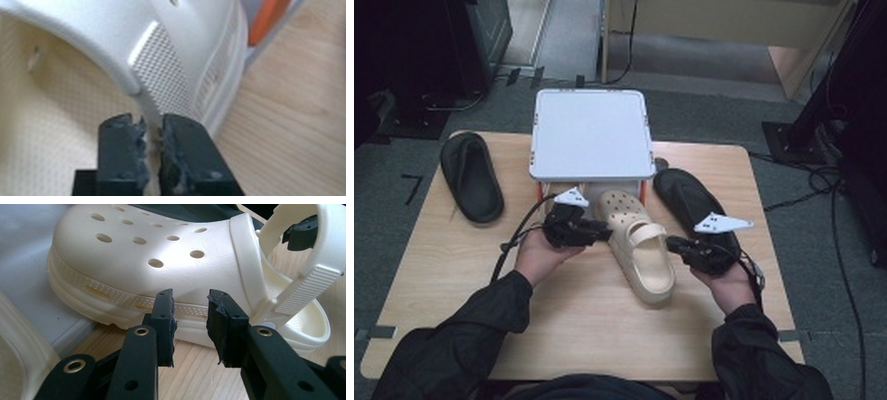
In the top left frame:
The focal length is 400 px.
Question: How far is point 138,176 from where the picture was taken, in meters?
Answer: Looking through the camera, point 138,176 is about 0.079 meters away.

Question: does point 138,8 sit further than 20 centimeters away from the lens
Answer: no

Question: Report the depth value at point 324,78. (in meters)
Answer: Point 324,78 appears at a camera distance of 0.243 meters.

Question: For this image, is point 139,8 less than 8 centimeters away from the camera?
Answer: no

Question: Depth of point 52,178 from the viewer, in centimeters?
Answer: The camera is separated from point 52,178 by 17.6 centimeters.

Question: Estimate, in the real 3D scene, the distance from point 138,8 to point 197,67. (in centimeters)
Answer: In the real scene, point 138,8 and point 197,67 are separated by 6.2 centimeters, point to point.

